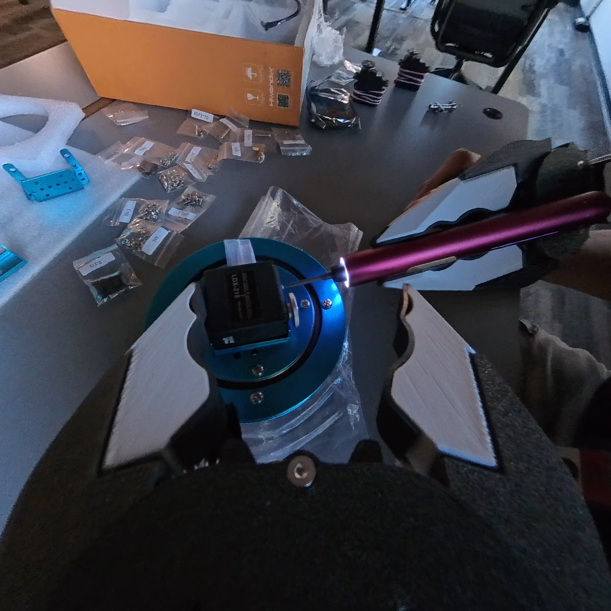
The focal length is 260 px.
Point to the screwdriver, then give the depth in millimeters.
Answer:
[463, 244], 151 millimeters

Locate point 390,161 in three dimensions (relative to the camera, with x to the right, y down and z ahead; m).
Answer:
(0.119, -0.203, 0.361)

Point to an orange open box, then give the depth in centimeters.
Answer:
[185, 66], 32.0 centimeters

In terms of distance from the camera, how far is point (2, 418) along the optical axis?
0.18m

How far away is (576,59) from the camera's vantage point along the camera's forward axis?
8.909ft

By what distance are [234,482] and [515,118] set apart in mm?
666

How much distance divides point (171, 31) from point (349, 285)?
0.38m

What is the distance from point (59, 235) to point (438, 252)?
338 mm

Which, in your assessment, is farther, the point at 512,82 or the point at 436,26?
the point at 512,82

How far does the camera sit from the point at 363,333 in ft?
0.79

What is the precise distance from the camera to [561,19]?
3.30 m

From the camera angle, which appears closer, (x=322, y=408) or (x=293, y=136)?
(x=322, y=408)

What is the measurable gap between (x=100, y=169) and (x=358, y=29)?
134.48 inches

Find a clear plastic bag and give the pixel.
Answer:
(297, 218)

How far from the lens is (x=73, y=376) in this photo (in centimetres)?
20.0

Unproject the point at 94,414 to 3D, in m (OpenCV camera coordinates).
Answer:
(-0.054, 0.028, 0.066)

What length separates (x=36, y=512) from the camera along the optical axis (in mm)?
49

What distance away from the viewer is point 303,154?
347 mm

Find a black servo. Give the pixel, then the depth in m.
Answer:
(244,304), 0.133 m

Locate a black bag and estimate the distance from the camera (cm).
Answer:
[330,105], 37.5 cm

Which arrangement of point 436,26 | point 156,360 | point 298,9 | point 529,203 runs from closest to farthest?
point 156,360
point 529,203
point 298,9
point 436,26

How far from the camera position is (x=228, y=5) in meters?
0.38
